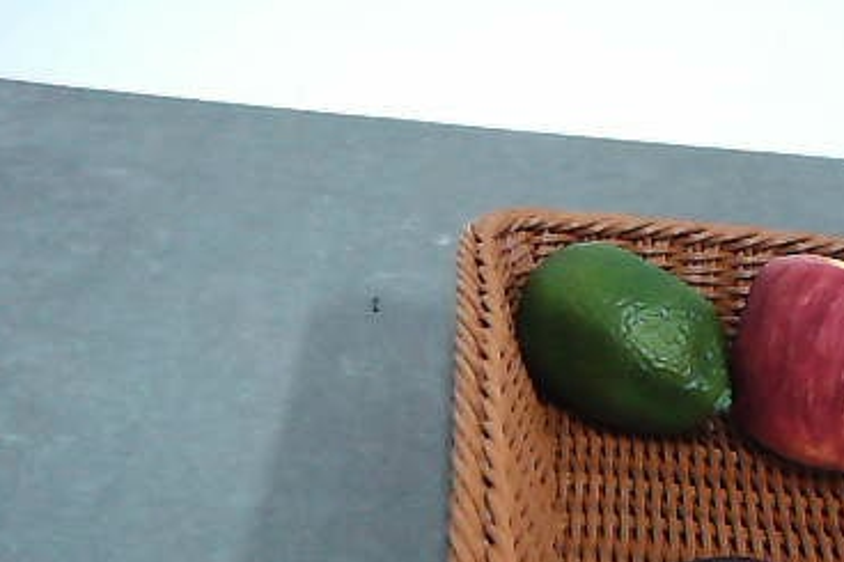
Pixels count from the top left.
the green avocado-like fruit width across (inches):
2.3
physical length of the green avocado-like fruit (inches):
3.2
